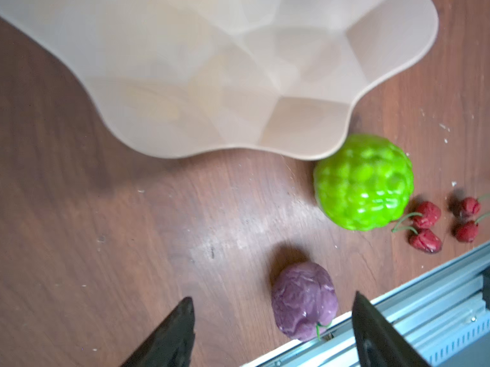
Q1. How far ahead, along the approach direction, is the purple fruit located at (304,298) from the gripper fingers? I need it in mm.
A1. 53 millimeters

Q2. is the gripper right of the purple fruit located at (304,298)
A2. no

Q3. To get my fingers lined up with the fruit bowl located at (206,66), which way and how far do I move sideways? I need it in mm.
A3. left: 46 millimeters

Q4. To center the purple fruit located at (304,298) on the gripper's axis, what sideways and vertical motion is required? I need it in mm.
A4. right: 24 millimeters, down: 69 millimeters

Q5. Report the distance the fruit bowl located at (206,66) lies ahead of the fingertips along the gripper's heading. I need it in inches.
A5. 4 inches

